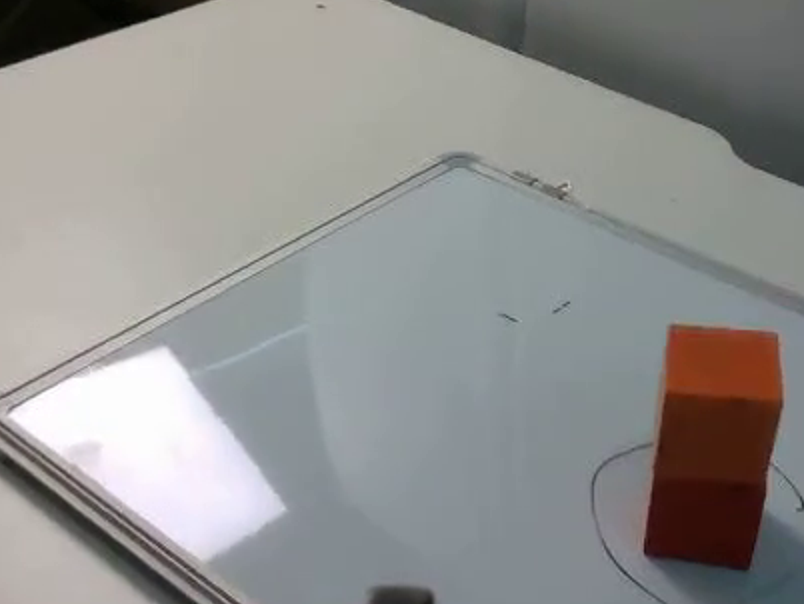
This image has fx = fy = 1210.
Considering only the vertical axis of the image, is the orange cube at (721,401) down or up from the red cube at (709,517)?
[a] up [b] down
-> [a] up
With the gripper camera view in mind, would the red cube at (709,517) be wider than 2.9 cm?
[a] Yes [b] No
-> [a] Yes
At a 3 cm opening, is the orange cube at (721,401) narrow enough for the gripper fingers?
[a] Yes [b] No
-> [b] No
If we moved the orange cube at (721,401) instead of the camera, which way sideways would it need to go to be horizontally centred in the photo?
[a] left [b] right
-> [a] left
